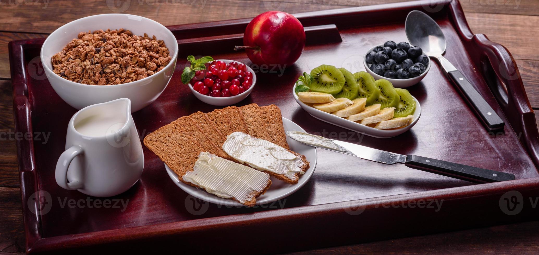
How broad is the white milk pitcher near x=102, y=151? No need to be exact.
Approx. 10 centimetres

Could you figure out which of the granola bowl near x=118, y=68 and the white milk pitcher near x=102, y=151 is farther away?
The granola bowl

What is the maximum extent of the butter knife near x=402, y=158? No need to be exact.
Approx. 24 centimetres

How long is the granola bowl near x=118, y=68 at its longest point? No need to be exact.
Approx. 14 centimetres

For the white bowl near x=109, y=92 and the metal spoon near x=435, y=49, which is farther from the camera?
The metal spoon

